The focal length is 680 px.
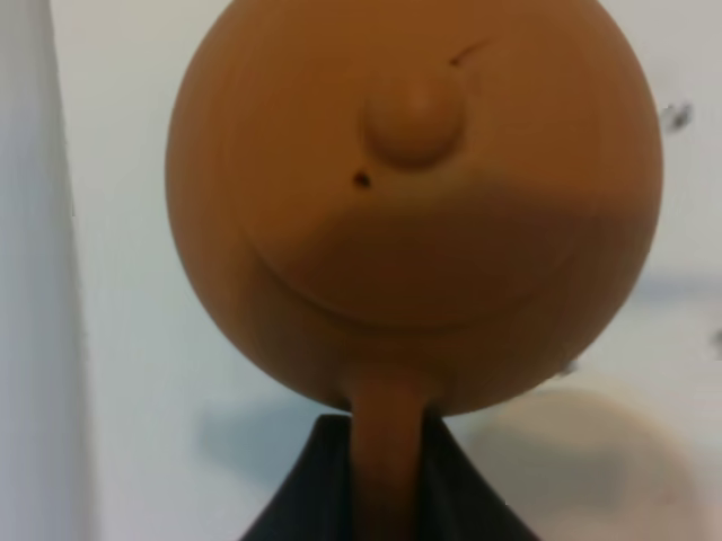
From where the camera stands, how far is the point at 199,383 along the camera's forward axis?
369 mm

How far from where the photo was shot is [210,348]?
1.197ft

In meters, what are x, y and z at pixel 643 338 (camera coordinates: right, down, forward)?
(0.107, 0.027, 0.262)

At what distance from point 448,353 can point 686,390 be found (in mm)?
196

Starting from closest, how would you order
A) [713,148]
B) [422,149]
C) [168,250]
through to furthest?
[422,149] < [713,148] < [168,250]

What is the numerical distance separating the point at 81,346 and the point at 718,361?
336 mm

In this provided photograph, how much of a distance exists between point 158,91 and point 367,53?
1.042 ft

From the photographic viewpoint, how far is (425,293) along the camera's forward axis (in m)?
0.09

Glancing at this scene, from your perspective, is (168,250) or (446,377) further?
(168,250)

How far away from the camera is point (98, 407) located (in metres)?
0.41

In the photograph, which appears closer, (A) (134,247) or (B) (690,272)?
(B) (690,272)

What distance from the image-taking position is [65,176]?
1.371ft

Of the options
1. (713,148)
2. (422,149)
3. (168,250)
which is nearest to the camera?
(422,149)

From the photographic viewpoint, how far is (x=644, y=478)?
0.26 m

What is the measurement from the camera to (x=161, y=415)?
1.253 ft

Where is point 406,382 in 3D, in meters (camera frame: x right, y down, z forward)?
(0.006, 0.016, 0.095)

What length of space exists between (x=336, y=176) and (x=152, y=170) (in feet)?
1.04

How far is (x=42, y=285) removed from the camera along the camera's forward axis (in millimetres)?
426

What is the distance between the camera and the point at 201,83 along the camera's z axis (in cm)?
10.3

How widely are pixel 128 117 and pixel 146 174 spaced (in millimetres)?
36

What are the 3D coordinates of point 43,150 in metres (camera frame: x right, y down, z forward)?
(-0.195, -0.073, 0.426)
